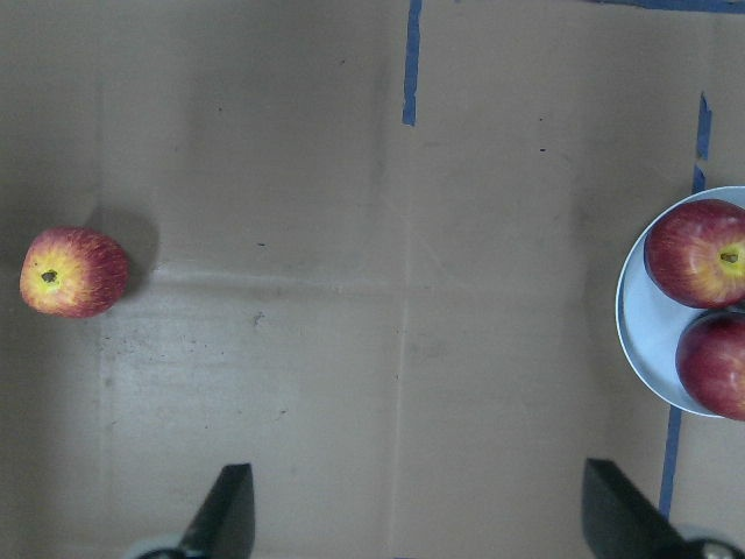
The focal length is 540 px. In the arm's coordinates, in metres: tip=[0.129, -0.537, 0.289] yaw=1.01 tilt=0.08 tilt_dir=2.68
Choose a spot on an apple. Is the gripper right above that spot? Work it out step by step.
Apple: at (76, 267)
Going straight down, the gripper lands at: (396, 342)
Offset right in the picture ≈ -0.231 m
Offset up in the picture ≈ 0.069 m
Picture right, in the arm's axes = (cos(yaw), sin(yaw)) = (cos(1.01), sin(1.01)) = (0.532, 0.847)
Picture up, in the arm's axes = (-sin(yaw), cos(yaw)) = (-0.847, 0.532)
Move = offset right × picture right + offset up × picture up = -0.231 × (0.532, 0.847) + 0.069 × (-0.847, 0.532) = (-0.181, -0.159) m
Target = tip + move = (0.129, -0.537) + (-0.181, -0.159) = (-0.052, -0.696) m
Distance to move = √((-0.181)² + (-0.159)²) = 0.241 m
Lined up (within 0.02 m)? 0.241 ≥ 0.02, so no
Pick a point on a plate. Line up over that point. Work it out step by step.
Plate: at (650, 320)
Going straight down, the gripper lands at: (396, 342)
Offset right in the picture ≈ 0.204 m
Offset up in the picture ≈ 0.014 m
Picture right, in the arm's axes = (cos(yaw), sin(yaw)) = (cos(1.01), sin(1.01)) = (0.532, 0.847)
Picture up, in the arm's axes = (-sin(yaw), cos(yaw)) = (-0.847, 0.532)
Move = offset right × picture right + offset up × picture up = 0.204 × (0.532, 0.847) + 0.014 × (-0.847, 0.532) = (0.097, 0.180) m
Target = tip + move = (0.129, -0.537) + (0.097, 0.180) = (0.226, -0.357) m
Distance to move = √(0.097² + 0.180²) = 0.204 m
Lined up before moving (within 0.02 m)? 0.204 ≥ 0.02, so no
